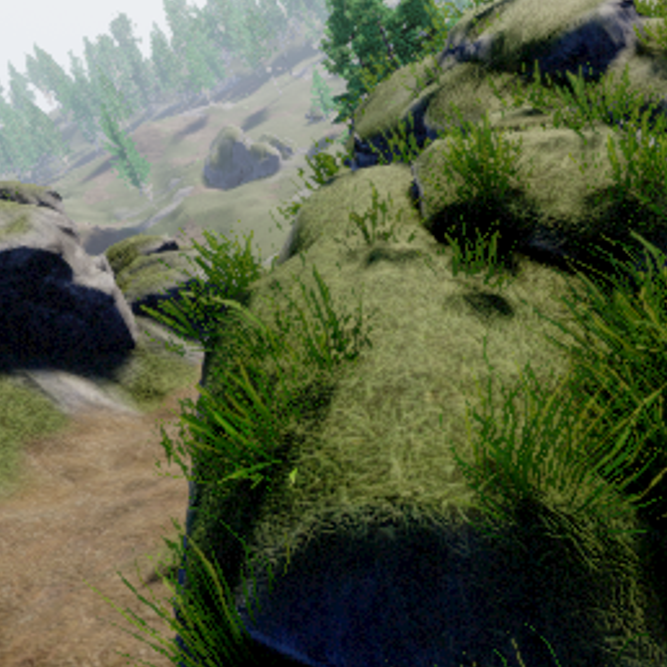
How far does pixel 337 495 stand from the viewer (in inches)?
168

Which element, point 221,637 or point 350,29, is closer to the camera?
point 221,637

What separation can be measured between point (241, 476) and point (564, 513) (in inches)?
75.3

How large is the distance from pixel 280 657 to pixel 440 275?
364 centimetres

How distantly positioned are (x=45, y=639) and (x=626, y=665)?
28.4ft

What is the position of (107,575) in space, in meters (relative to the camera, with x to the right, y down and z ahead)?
(-3.29, 3.51, 11.70)

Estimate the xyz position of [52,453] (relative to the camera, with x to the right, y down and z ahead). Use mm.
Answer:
(-6018, 2588, 17227)

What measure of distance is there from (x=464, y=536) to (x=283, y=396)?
4.96ft

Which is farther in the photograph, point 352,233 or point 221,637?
point 352,233

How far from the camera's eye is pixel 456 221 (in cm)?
783

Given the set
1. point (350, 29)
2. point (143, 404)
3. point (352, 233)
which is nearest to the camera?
point (352, 233)

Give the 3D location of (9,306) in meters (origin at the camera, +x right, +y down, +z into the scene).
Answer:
(-7.81, -0.62, 19.34)

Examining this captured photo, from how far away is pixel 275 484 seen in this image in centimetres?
467

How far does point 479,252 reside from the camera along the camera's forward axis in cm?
692

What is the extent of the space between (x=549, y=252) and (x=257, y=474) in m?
3.71

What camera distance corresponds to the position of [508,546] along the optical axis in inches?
156

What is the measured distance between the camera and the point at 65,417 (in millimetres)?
18452

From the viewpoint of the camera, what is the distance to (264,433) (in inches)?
206

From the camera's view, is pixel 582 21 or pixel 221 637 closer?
pixel 221 637

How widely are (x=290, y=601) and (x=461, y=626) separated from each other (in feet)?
2.78

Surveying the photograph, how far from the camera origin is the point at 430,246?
7567 mm

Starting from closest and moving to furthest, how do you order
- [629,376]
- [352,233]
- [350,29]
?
[629,376] < [352,233] < [350,29]

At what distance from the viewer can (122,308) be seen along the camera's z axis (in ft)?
70.8
